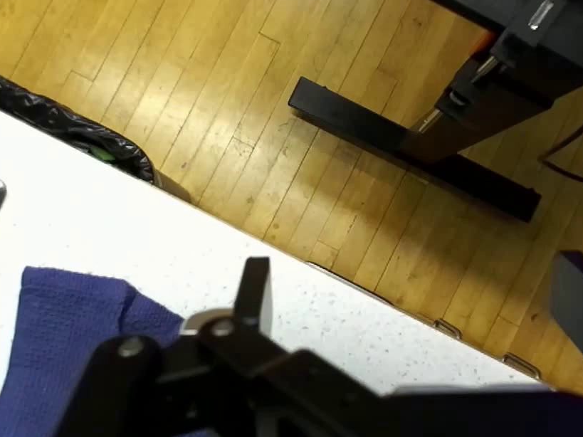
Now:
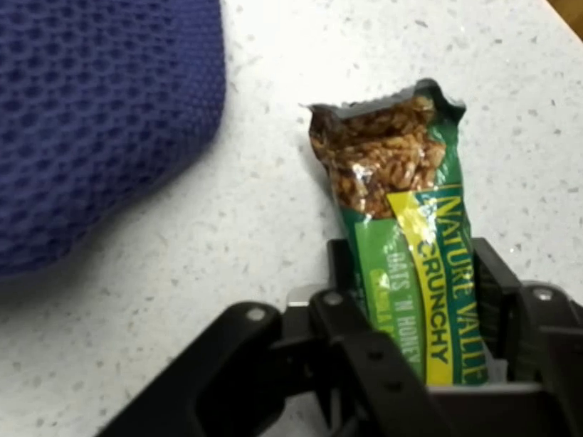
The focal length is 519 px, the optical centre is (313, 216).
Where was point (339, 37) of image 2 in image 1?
hidden
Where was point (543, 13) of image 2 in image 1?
[359, 299]
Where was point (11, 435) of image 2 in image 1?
out of view
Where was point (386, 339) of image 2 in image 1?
on the gripper
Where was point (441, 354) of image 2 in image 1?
out of view
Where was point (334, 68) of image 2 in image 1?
hidden
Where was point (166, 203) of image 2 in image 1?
out of view
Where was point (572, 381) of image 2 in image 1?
on the gripper
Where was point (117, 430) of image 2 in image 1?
on the gripper
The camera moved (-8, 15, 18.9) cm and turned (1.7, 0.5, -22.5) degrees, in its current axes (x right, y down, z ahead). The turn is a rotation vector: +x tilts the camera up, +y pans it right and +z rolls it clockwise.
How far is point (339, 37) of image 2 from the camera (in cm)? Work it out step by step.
In image 1: hidden, so can't triangulate
Estimated depth ~ 18.0 cm
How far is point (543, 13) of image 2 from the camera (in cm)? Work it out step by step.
In image 1: (359, 299)
Lens distortion: small
With the camera's turn undone = (359, 299) rotated by (-1.7, -0.5, 22.5) degrees = (316, 325)
Disparity in y = 325 - 13 = 312 px
Pixels from centre = 325 - 216 = 109 px
Depth = (focal length * move down - pixels from centre * move ahead) / disparity = (519 * 15 - 109 * 18.9) / 312 = (7785 - 2060.1) / 312 = 5724.9 / 312 = 18.3 cm
